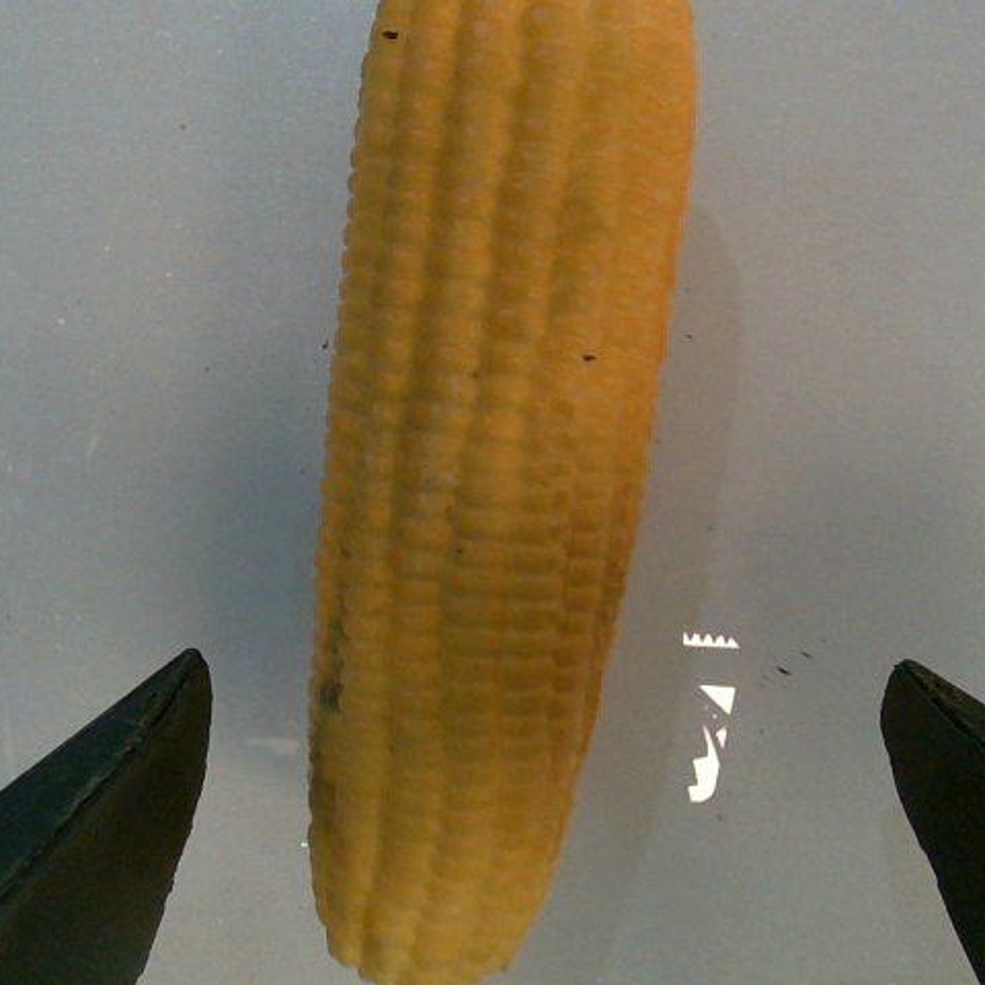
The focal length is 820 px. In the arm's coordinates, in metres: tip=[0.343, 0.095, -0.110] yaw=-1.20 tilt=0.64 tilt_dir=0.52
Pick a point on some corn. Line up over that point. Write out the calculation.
Corn: pixel (526, 128)
Where the gripper would land: (542, 684)
Offset right in the picture: about -0.002 m
Offset up in the picture: about 0.065 m
Picture right, in the arm's axes = (cos(yaw), sin(yaw)) = (cos(-1.20), sin(-1.20)) = (0.362, -0.932)
Picture up, in the arm's axes = (-sin(yaw), cos(yaw)) = (0.932, 0.362)
Move = offset right * picture right + offset up * picture up = -0.002 * (0.362, -0.932) + 0.065 * (0.932, 0.362) = (0.060, 0.025) m
Target = tip + move = (0.343, 0.095) + (0.060, 0.025) = (0.403, 0.120) m
Distance to move = sqrt(0.060^2 + 0.025^2) = 0.065 m
Lined up already (within 0.02 m)? 0.065 >= 0.02, so no
